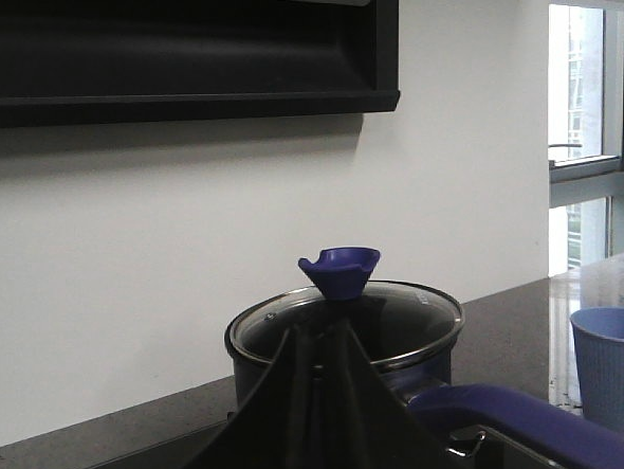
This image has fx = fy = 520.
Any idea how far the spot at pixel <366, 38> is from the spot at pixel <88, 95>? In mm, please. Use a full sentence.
As the crow flies, the spot at pixel <366, 38> to the spot at pixel <88, 95> is 313 millimetres.

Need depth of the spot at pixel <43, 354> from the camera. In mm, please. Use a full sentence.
From the lens, the spot at pixel <43, 354> is about 547 millimetres away.

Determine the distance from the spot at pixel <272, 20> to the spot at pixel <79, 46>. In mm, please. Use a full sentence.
The distance separating the spot at pixel <272, 20> and the spot at pixel <79, 46> is roughly 203 millimetres.

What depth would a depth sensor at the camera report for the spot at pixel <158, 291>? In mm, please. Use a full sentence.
The z-distance from the camera to the spot at pixel <158, 291> is 595 millimetres.

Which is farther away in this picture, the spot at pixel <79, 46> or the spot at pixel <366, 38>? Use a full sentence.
Between the spot at pixel <366, 38> and the spot at pixel <79, 46>, the one that lies farther from the camera is the spot at pixel <366, 38>.

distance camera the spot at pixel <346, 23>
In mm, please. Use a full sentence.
The estimated depth of the spot at pixel <346, 23> from the camera is 615 millimetres.

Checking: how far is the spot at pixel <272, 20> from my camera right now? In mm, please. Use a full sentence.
The depth of the spot at pixel <272, 20> is 575 millimetres.

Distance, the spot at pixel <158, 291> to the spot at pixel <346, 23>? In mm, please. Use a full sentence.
The spot at pixel <158, 291> and the spot at pixel <346, 23> sit about 382 millimetres from each other.

